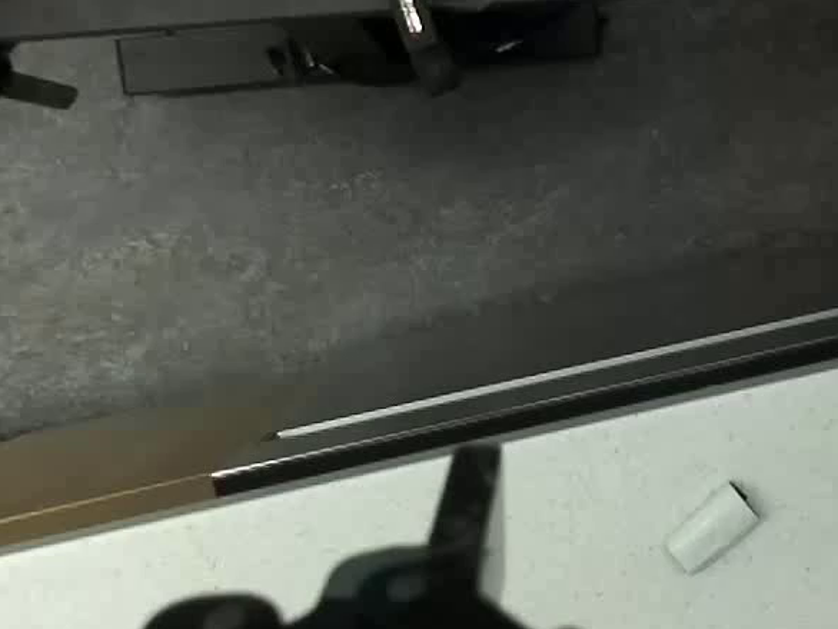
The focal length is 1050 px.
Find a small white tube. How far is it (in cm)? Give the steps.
Location: (714, 526)
Edges: (675, 558), (745, 499)
Apparent size = √((745 - 675)² + (558 - 499)²) = 92 px
Actual size ≈ 5.3 cm
Distance from the camera = focal length × actual size / apparent size = 1050 × 5.3 / 92 = 60.5 cm
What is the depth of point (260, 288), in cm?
153.9
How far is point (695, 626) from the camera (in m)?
0.623
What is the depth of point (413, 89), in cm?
150.9
